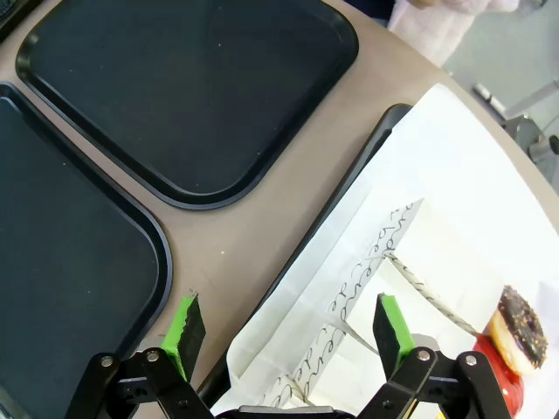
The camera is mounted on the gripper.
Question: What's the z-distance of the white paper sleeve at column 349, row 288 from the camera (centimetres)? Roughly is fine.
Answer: About 23 centimetres.

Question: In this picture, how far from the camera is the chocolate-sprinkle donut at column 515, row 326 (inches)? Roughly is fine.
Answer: Somewhere near 8 inches.

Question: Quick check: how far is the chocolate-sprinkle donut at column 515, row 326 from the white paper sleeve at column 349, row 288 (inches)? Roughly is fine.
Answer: Looks like 6 inches.

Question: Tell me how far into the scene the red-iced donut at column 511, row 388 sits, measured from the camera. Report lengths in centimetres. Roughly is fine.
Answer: 19 centimetres, roughly.

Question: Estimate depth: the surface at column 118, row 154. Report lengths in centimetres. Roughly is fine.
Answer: Looks like 25 centimetres.

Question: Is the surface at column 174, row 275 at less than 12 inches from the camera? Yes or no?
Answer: Yes

